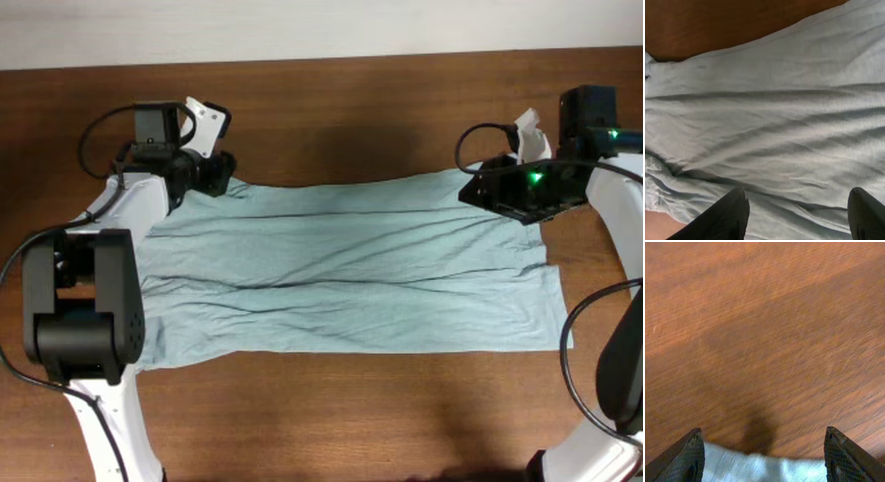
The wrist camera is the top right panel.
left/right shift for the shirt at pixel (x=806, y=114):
right: 0.8 centimetres
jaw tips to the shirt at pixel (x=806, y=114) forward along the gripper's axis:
12.9 centimetres
